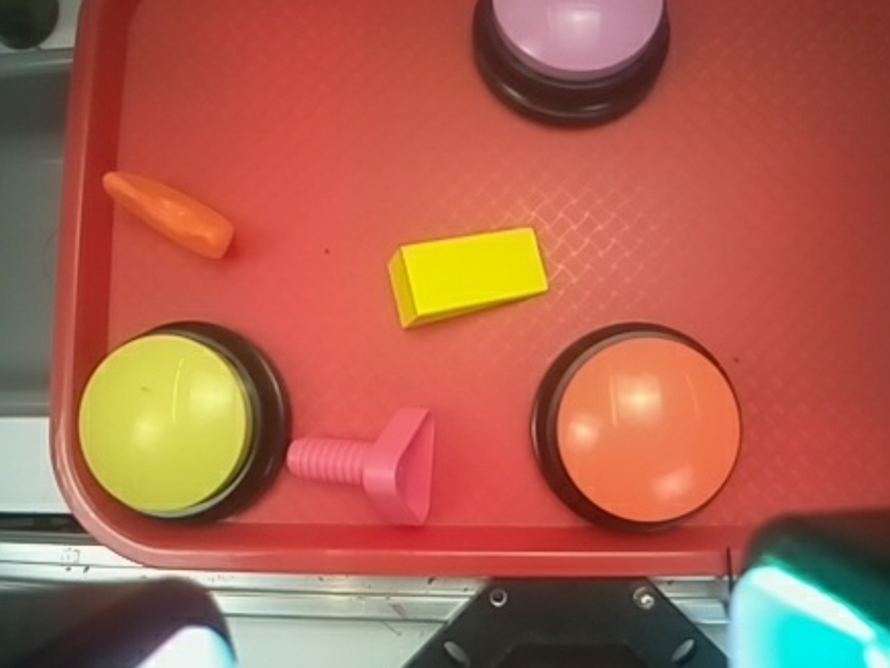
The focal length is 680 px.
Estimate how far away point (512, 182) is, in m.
0.308
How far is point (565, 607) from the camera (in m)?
0.293
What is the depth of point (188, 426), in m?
0.266
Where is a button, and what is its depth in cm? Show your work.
Location: (642, 426)
Edges: (534, 427), (738, 427)
Span in pixels = 738 - 534 = 204 px
Physical span ≈ 8.3 cm
Distance from the camera = focal length · physical span / span in pixels = 680 · 8.3 / 204 = 27.7 cm
